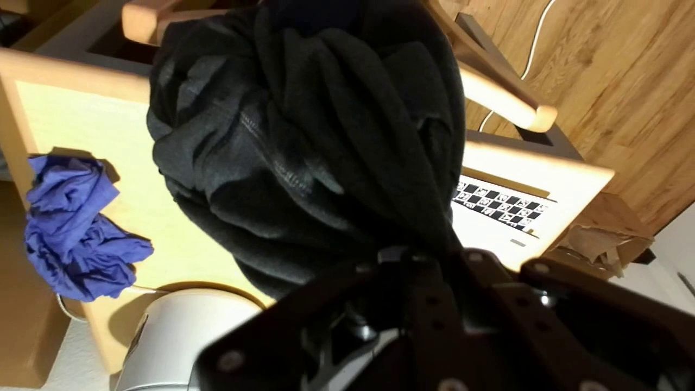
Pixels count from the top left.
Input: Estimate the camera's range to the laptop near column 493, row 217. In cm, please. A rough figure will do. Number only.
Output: 68
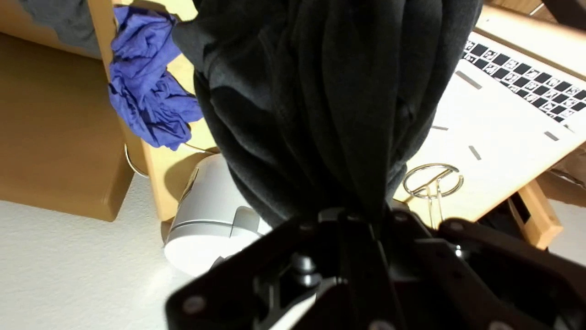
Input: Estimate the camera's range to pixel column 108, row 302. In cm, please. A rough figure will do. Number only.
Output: 110
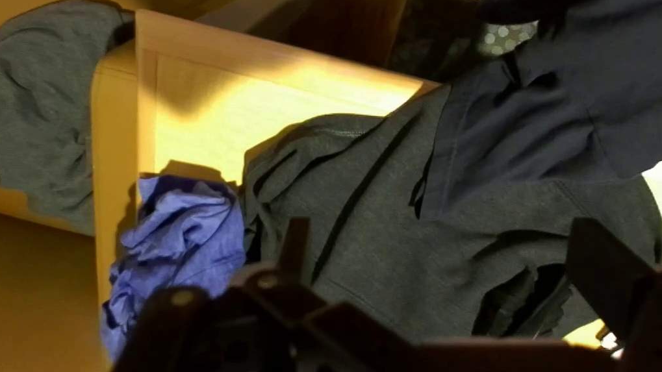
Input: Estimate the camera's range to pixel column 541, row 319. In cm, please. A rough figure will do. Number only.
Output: 43
